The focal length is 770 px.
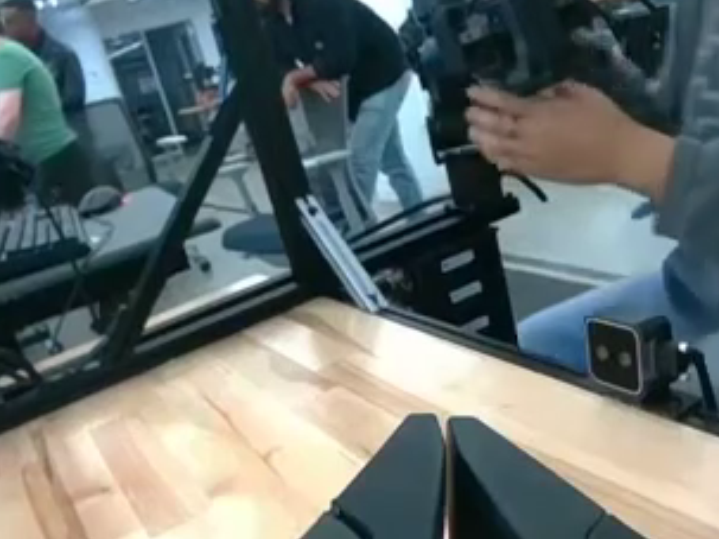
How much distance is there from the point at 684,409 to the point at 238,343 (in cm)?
47.9

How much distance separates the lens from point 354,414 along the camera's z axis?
568 mm

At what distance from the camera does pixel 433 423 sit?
0.326ft

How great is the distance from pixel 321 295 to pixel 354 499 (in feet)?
2.677

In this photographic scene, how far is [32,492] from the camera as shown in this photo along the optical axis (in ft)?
1.915

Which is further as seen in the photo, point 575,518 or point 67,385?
point 67,385

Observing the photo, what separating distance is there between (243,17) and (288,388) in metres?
0.371

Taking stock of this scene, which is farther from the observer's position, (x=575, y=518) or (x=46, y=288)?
(x=46, y=288)

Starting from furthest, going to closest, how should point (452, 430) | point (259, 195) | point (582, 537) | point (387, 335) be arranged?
point (259, 195)
point (387, 335)
point (452, 430)
point (582, 537)

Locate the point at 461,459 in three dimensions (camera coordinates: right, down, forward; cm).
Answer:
(1.2, 2.2, 8.8)

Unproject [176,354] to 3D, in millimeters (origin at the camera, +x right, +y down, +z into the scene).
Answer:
(-193, 91, 811)

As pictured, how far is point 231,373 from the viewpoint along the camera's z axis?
72.7 centimetres

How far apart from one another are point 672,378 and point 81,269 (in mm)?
957

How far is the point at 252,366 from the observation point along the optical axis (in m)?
0.725

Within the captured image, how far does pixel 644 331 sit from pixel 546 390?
0.285 ft

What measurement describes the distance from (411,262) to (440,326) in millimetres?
274

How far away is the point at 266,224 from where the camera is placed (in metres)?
0.879

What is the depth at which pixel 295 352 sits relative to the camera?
0.733 metres

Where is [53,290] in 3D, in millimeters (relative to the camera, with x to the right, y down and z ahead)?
(-469, 34, 1181)

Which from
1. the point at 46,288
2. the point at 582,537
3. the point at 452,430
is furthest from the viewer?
the point at 46,288

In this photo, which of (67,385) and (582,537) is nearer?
(582,537)

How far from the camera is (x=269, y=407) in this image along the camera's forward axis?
62.9cm

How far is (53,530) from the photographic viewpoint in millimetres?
523
